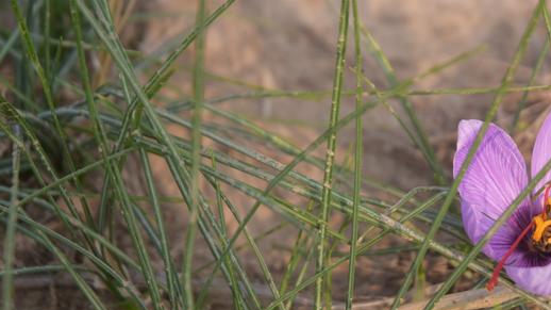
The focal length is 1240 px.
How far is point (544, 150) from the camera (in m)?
0.275
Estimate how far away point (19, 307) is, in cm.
30.0
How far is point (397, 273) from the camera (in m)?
0.335
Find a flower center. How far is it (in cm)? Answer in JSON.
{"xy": [547, 228], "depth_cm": 26.8}
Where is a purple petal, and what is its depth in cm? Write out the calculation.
Location: (490, 184)
Endpoints: (481, 121), (500, 256)
Size in pixels = sqrt((500 - 481)^2 + (256 - 121)^2) = 136 px
Actual size: about 3.0 cm
Distance from the camera = focal length * actual size / size in pixels = 1240 * 3.0 / 136 = 27.4 cm
